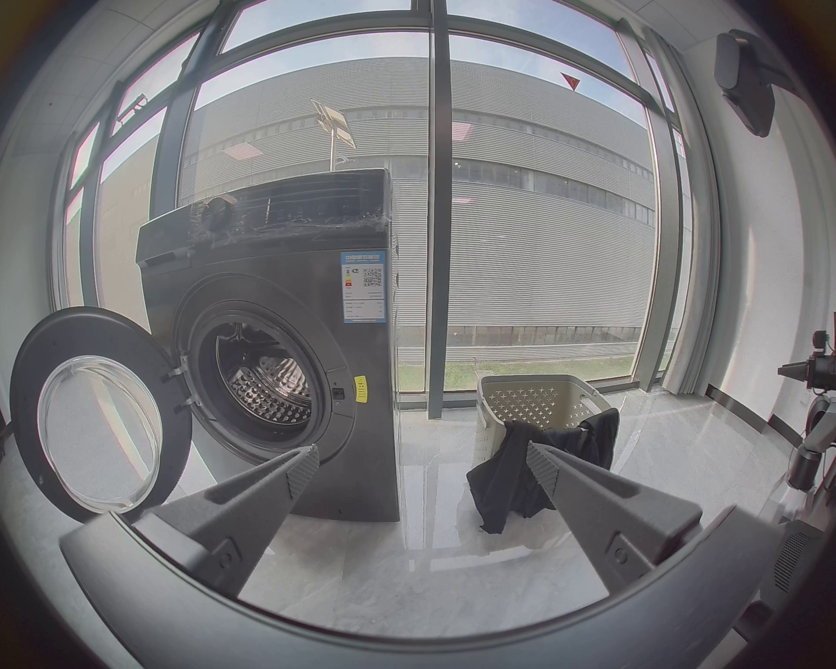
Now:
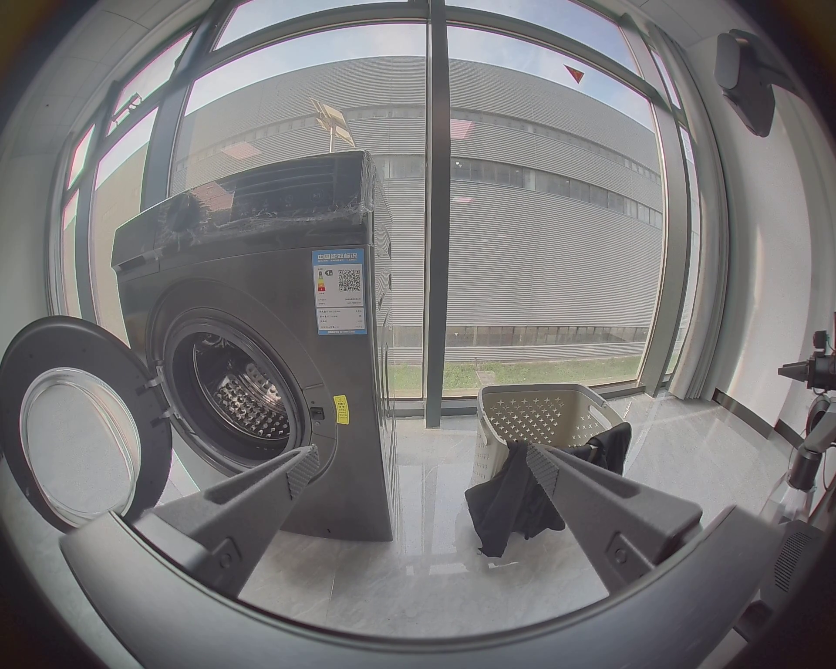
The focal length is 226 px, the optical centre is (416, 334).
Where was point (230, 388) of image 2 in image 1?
[244, 380]
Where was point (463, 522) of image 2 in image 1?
[464, 507]
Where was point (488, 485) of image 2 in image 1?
[488, 464]
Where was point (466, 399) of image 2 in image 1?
[466, 392]
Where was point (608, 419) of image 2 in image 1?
[598, 407]
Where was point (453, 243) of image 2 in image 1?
[453, 243]
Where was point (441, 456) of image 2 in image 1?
[443, 444]
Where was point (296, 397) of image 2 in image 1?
[320, 379]
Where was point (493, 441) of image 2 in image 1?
[492, 423]
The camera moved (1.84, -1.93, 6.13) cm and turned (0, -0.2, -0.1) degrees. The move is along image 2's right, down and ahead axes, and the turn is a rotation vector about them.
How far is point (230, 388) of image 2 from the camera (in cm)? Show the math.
In image 1: (244, 380)
Lens distortion: too large to triangulate
Depth ≈ 46.1 cm
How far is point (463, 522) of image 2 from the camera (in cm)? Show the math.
In image 1: (464, 507)
Lens distortion: too large to triangulate
Depth ≈ 54.6 cm
